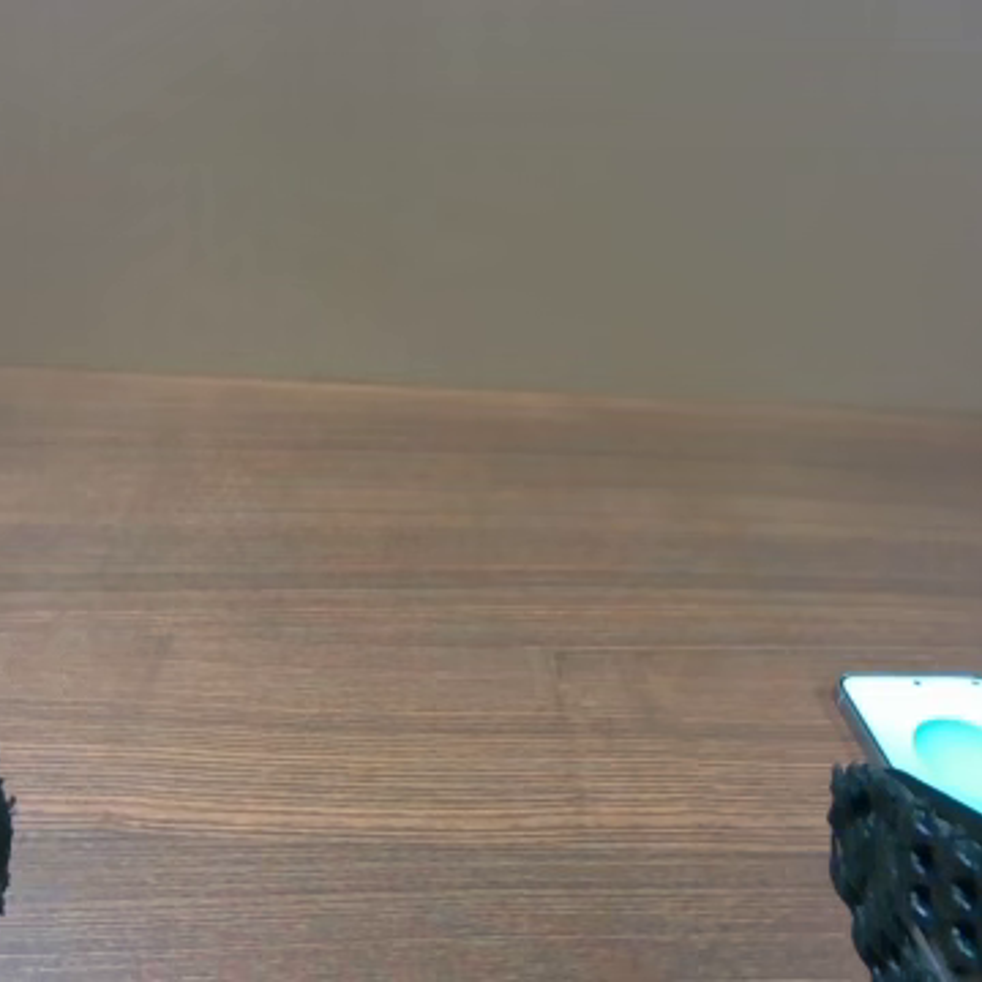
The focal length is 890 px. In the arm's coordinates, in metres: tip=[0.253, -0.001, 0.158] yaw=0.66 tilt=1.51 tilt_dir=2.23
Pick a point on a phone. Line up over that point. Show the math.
Phone: at (936, 724)
Where the gripper would land: below the image
Offset right in the image ≈ 0.212 m
Offset up in the image ≈ 0.198 m
Image right, in the arm's axes = (cos(yaw), sin(yaw)) = (cos(0.66), sin(0.66)) = (0.790, 0.613)
Image up, in the arm's axes = (-sin(yaw), cos(yaw)) = (-0.613, 0.790)
Move = offset right × image right + offset up × image up = 0.212 × (0.790, 0.613) + 0.198 × (-0.613, 0.790) = (0.046, 0.286) m
Target = tip + move = (0.253, -0.001) + (0.046, 0.286) = (0.299, 0.285) m
Length of the move = √(0.046² + 0.286²) = 0.290 m
Lined up to begin with (within 0.02 m)? 0.290 ≥ 0.02, so no
